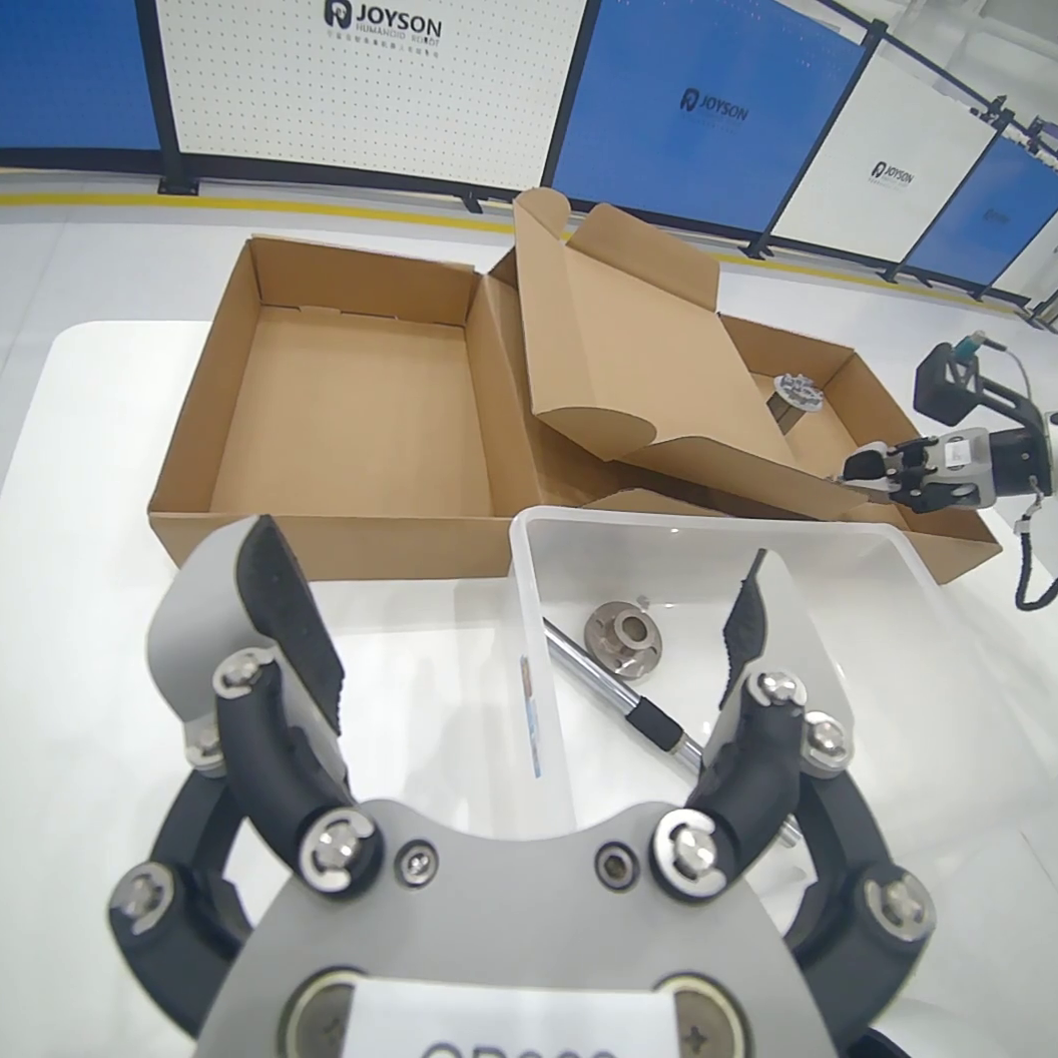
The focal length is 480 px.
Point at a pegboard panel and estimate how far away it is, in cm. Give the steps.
Position in the image: (362, 91)
Opposite edges: (170, 106), (559, 106)
Span in the image = 559 - 170 = 389 px
Real span: about 135.9 cm
Distance = focal length * real span / span in the image = 480 * 135.9 / 389 = 167.7 cm
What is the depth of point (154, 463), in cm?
36.2
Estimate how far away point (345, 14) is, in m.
1.382
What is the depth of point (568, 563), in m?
0.320
